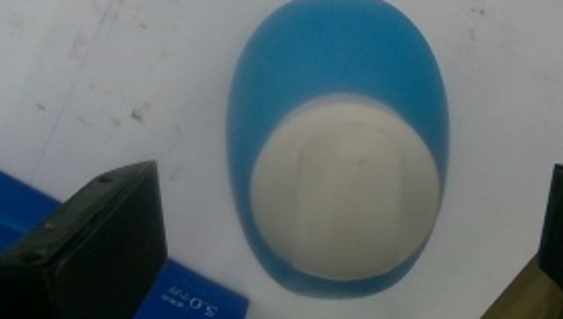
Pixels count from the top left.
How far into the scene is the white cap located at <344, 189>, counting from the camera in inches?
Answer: about 2.6 inches
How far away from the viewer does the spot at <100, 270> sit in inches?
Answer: about 3.0 inches
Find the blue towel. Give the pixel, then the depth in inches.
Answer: not in the image
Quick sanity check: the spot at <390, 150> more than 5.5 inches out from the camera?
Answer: no
